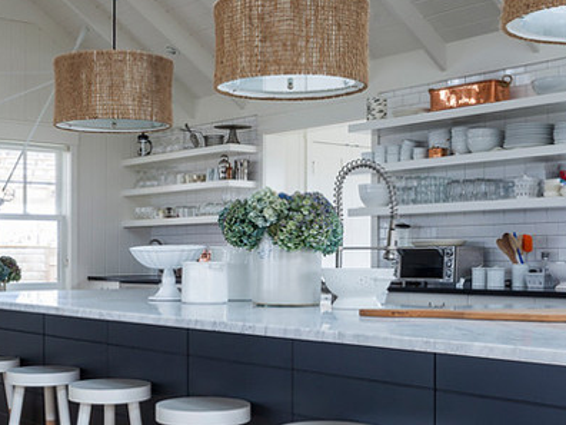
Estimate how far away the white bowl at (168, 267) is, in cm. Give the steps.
Edges: (129, 247), (204, 247)
True span ≈ 29.7 cm
Span in the image = 204 - 129 = 75 px
Focal length ≈ 950 px
Depth = focal length * true span / span in the image = 950 * 29.7 / 75 = 376.2 cm
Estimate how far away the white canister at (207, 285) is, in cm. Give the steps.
Edges: (180, 283), (228, 283)
True span ≈ 17.5 cm
Span in the image = 228 - 180 = 48 px
Depth = focal length * true span / span in the image = 950 * 17.5 / 48 = 346.4 cm
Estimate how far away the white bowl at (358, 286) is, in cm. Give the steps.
Edges: (322, 277), (393, 277)
True span ≈ 24.3 cm
Span in the image = 393 - 322 = 71 px
Depth = focal length * true span / span in the image = 950 * 24.3 / 71 = 325.1 cm
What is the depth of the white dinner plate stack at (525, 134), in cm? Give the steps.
Edges: (503, 135), (552, 131)
True span ≈ 28.3 cm
Span in the image = sqrt((552 - 503)^2 + (135 - 131)^2) = 49 px
Depth = focal length * true span / span in the image = 950 * 28.3 / 49 = 548.7 cm
